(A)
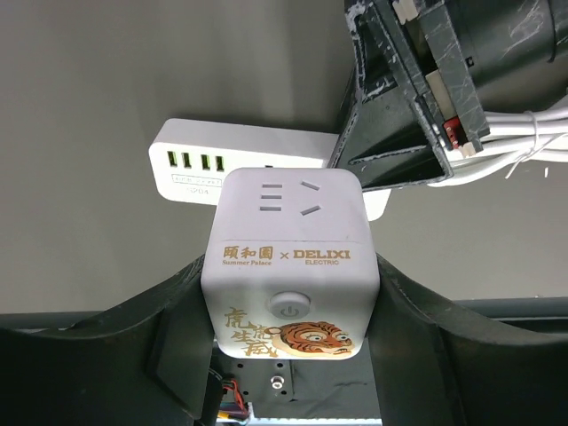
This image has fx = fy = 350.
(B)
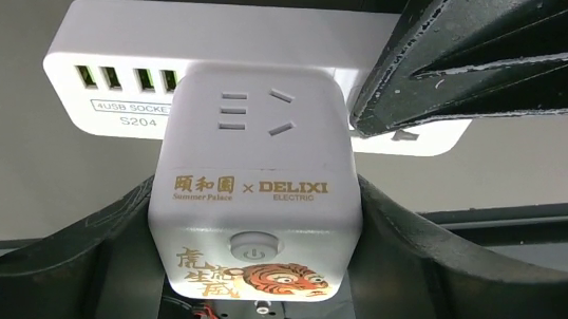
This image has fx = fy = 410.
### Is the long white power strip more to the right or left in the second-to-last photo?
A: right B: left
B

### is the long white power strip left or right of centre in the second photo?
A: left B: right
A

